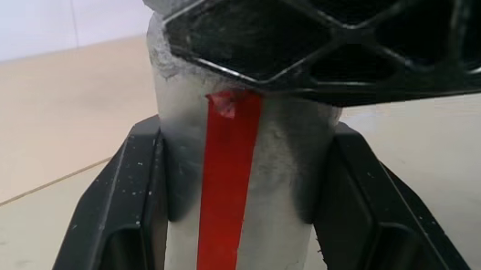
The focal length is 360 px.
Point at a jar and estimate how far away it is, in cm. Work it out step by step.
Location: (227, 193)
Opposite edges: (163, 134), (335, 124)
Apparent size = sqrt((335 - 163)**2 + (134 - 124)**2) = 172 px
True size ~ 3.6 cm
Depth = focal length * true size / apparent size = 360 * 3.6 / 172 = 7.5 cm
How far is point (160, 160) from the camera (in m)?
0.07
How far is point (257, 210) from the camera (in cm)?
7.5
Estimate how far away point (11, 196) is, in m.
0.27
